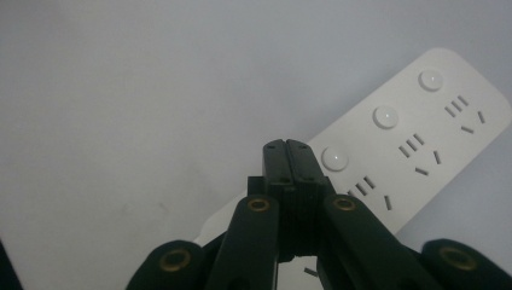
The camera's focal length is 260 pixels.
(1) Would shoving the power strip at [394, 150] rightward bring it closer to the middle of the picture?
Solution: no
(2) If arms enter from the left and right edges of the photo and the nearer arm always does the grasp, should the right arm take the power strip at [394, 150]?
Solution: yes
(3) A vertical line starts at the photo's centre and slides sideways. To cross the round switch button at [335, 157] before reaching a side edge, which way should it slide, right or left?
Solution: right
